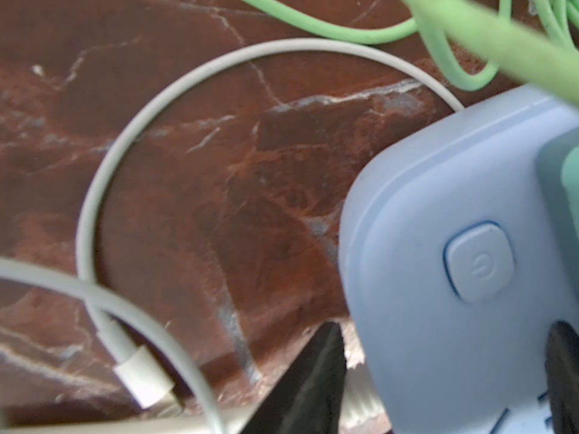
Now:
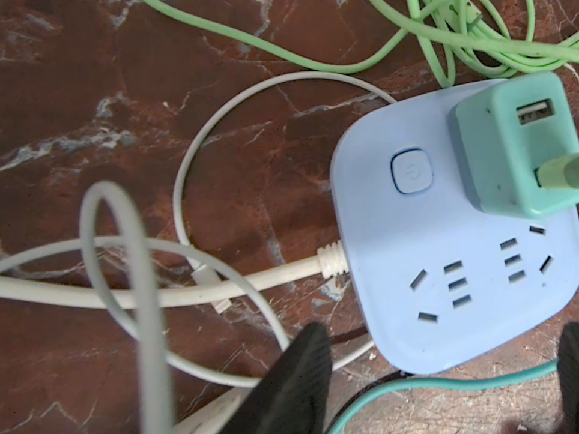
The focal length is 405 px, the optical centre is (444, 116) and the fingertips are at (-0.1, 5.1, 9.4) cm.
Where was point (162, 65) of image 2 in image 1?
out of view
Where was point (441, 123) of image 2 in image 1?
[528, 173]
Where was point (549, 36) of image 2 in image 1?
out of view
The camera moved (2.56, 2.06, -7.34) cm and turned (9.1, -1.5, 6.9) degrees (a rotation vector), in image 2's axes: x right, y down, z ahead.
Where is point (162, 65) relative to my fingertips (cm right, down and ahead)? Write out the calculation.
In image 1: out of view, so can't triangulate
Depth by eye ≈ 16.8 cm
Right of the camera = (x - centre x) × depth / focal length = (162 - 444) × 16.8 / 405 = -11.7 cm
Down from the camera = (y - centre y) × depth / focal length = (65 - 116) × 16.8 / 405 = -2.1 cm
From the fingertips = (right, down, depth) - fingertips = (-11.7, -2.1, 16.8) - (-0.1, 5.1, 9.4) = (-11.6, -7.2, 7.4) cm
Is that point where the fingertips would close? no
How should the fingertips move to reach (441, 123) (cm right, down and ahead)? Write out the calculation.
In image 1: (528, 173)
Lens distortion: small
With the camera's turn undone = (528, 173) rotated by (-9.1, 1.5, -6.9) degrees = (553, 229)
Disparity in x = 553 - 441 = 112 px
Pixels from centre = 553 - 444 = 109 px
Depth = (focal length × move right - pixels from centre × move ahead) / disparity = (405 × 2.56 - 109 × (-7.34)) / 112 = (1036.8 - (-800.06)) / 112 = 1836.86 / 112 = 16.4 cm
Right of the camera = (x - centre x) × depth / focal length = (441 - 444) × 16.4 / 405 = -0.1 cm
Down from the camera = (y - centre y) × depth / focal length = (123 - 116) × 16.4 / 405 = 0.3 cm
From the fingertips = (right, down, depth) - fingertips = (-0.1, 0.3, 16.4) - (-0.1, 5.1, 9.4) = (0.0, -4.8, 7.0) cm
Is that point where the fingertips would close? no
